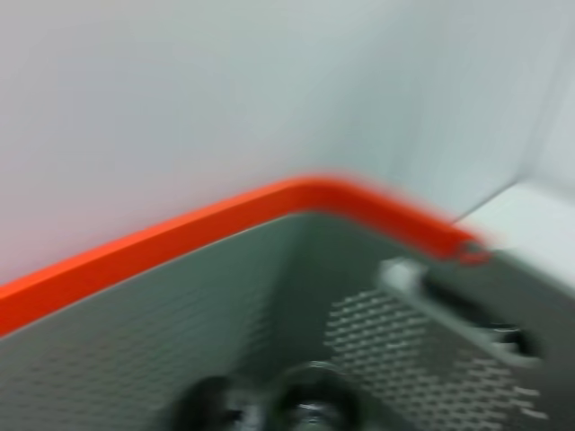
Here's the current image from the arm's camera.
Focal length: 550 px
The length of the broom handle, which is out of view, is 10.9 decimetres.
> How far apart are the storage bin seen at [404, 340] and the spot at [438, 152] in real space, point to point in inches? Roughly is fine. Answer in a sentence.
Measured point to point, the storage bin seen at [404, 340] and the spot at [438, 152] are 10 in apart.
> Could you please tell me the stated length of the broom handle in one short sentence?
The broom handle is 10.9 decimetres long.
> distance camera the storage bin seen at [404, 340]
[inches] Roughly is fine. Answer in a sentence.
From the viewpoint of this photo, the storage bin seen at [404, 340] is 15 in away.
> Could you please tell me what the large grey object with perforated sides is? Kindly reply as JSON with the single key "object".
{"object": "basket"}
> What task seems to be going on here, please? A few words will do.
Possibly reaching into a basket
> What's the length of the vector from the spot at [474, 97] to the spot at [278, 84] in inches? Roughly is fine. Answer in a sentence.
The Euclidean distance from the spot at [474, 97] to the spot at [278, 84] measures 12 in.
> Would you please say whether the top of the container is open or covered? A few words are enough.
Open at the top
